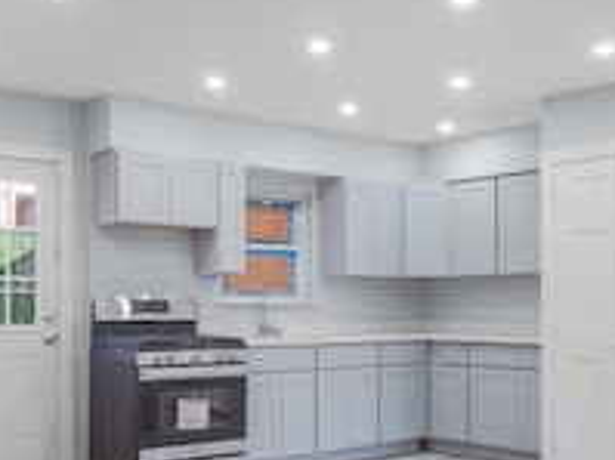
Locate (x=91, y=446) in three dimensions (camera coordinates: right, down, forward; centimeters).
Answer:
(-138, 139, 556)

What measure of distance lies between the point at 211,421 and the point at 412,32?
102 inches

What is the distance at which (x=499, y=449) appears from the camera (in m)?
6.15

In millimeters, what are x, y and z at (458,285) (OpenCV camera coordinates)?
(1256, 474, 7187)

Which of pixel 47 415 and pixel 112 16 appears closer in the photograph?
pixel 112 16

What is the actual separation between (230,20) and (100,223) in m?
2.05

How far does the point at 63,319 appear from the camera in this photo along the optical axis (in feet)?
18.5

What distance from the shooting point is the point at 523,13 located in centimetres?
404

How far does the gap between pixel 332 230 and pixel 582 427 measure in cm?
254

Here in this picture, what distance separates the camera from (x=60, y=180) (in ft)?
18.8

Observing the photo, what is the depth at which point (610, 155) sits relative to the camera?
515cm

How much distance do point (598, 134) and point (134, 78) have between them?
2.74 m

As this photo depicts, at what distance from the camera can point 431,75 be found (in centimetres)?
513

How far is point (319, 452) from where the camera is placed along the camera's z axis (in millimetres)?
6008

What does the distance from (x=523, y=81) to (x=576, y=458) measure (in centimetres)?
227

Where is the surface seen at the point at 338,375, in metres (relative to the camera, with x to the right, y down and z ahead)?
(0.23, 1.04, 6.16)

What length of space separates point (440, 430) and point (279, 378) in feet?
4.91

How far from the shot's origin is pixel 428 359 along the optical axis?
674cm

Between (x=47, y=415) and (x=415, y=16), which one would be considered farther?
(x=47, y=415)

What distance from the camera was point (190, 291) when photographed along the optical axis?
6142 millimetres
